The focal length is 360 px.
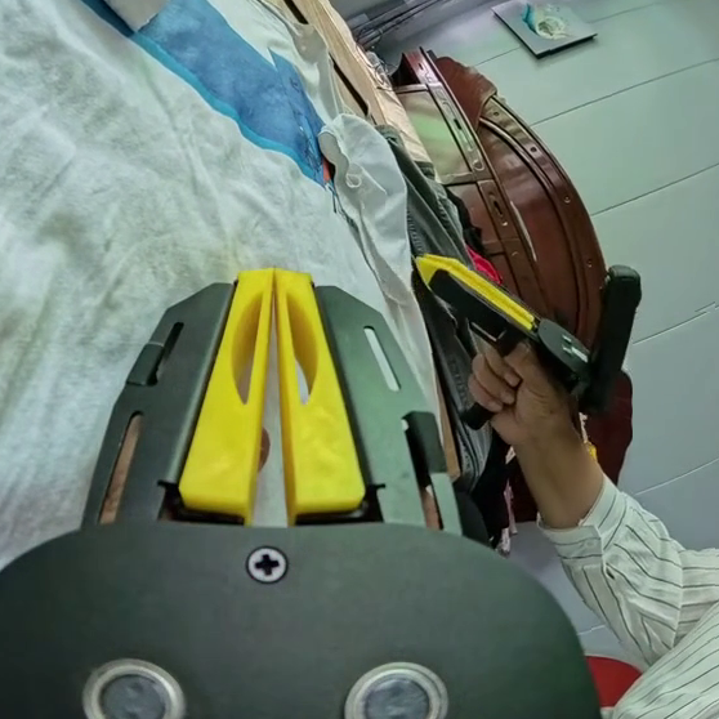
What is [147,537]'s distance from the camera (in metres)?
0.052

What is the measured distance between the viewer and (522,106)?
7.665 ft

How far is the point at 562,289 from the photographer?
80.93 inches

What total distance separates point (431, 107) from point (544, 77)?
110.9 centimetres

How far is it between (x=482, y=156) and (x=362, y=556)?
2632mm

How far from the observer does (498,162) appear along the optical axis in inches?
90.33

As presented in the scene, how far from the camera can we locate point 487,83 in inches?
94.02

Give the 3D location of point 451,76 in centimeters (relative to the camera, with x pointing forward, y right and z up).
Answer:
(241.1, 90.8, 222.0)

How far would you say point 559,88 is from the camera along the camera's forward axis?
2214mm

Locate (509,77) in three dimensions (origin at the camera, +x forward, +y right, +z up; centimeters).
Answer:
(237.4, 141.9, 219.0)

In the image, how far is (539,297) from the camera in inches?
75.72

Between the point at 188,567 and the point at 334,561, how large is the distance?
0.93 inches

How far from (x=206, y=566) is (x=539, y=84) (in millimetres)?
3471

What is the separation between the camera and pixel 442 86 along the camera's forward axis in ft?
7.559

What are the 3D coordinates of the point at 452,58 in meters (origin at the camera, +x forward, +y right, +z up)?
(2.574, 1.036, 2.602)

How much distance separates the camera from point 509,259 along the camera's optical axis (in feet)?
6.478
